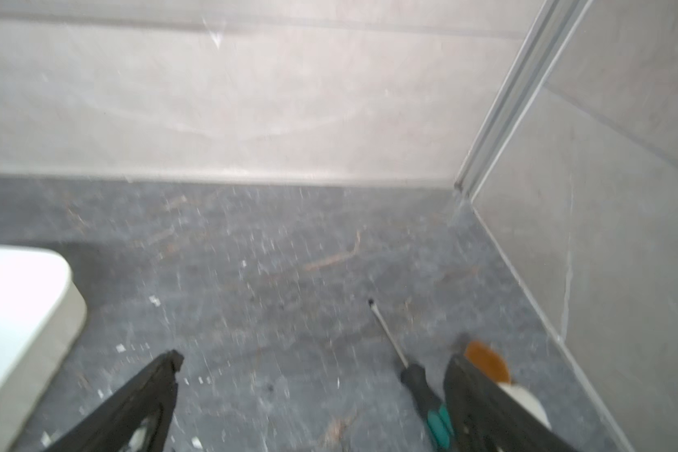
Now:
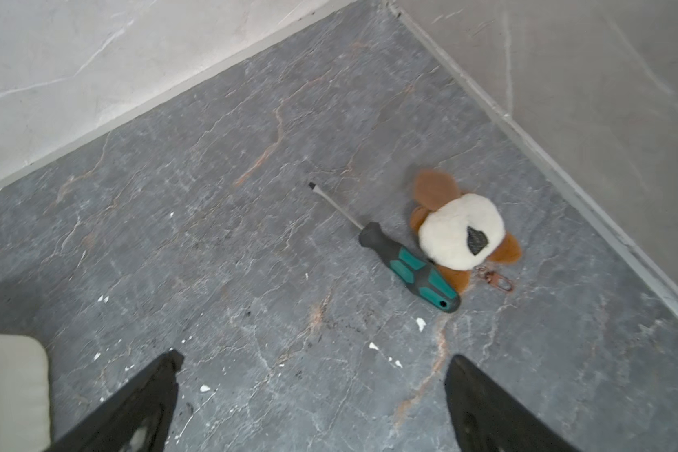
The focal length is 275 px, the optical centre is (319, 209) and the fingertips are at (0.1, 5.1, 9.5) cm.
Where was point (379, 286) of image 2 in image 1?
[406, 436]
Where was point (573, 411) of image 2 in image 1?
out of view
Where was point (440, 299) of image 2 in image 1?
out of view
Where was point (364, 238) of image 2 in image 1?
[408, 374]
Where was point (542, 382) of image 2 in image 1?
out of view
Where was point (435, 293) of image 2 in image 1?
out of view
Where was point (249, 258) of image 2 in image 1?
[292, 336]
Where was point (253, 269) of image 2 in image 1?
[291, 348]
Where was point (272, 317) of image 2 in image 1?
[291, 405]
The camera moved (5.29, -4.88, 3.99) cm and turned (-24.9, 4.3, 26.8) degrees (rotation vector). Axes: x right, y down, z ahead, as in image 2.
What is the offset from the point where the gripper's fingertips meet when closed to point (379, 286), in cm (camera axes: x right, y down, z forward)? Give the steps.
Match in image 1: (406, 436)
Lens distortion: small, but non-square pixels can throw off triangulation
Estimated depth: about 27.2 cm
Right of the camera: about 5.9 cm
Down from the camera: about 7.2 cm
Offset = (right, down, depth) - fingertips = (5.9, 7.2, 27.2) - (0.1, 5.1, 9.5) = (5.8, 2.1, 17.7) cm
Between the fingers? no
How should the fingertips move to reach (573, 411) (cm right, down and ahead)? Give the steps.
Match in image 1: out of view, so can't triangulate
Estimated depth: about 22.1 cm
Right of the camera: about 20.5 cm
Down from the camera: about 15.2 cm
Offset = (right, down, depth) - fingertips = (20.5, 15.2, 22.1) - (0.1, 5.1, 9.5) = (20.4, 10.1, 12.6) cm
Between the fingers? no
